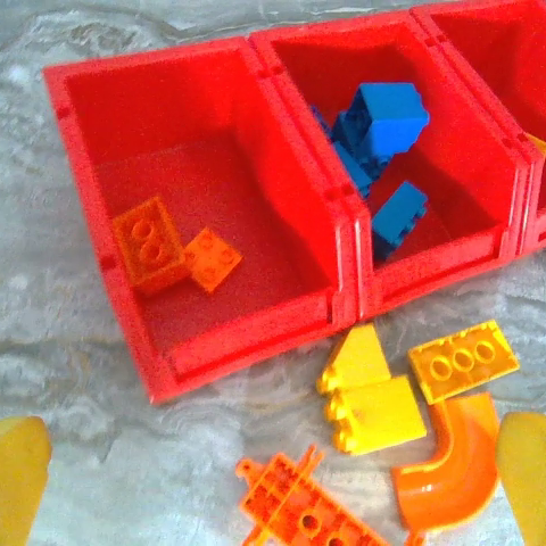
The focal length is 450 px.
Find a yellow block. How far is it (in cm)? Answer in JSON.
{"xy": [379, 415], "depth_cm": 23.2}
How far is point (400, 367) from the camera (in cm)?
27.7
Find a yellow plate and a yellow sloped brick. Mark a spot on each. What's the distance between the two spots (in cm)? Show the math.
Yellow plate: at (464, 361), depth ≈ 26.3 cm
Yellow sloped brick: at (357, 358), depth ≈ 24.3 cm
Difference across the image ≈ 6.8 cm
Depth difference = 26.3 - 24.3 = 2.0 cm
Total distance = √(difference across the image² + depth difference²) = √(6.8² + 2.0²) = 7.1 cm
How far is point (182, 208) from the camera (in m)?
0.298
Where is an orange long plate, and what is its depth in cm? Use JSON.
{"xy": [309, 512], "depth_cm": 21.5}
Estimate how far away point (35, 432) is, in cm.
9.0
